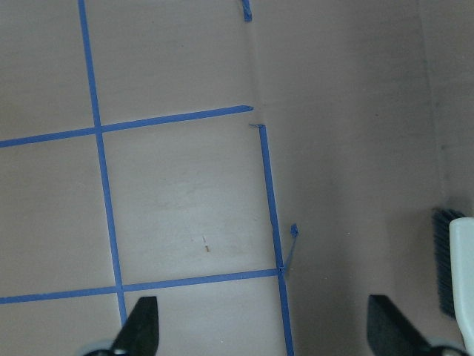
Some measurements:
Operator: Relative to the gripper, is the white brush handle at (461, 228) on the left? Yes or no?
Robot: no
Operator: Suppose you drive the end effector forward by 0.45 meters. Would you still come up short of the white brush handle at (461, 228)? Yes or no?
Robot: no
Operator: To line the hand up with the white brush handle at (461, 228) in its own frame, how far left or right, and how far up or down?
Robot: right by 0.258 meters, down by 0.031 meters
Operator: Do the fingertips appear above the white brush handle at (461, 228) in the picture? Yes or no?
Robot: no
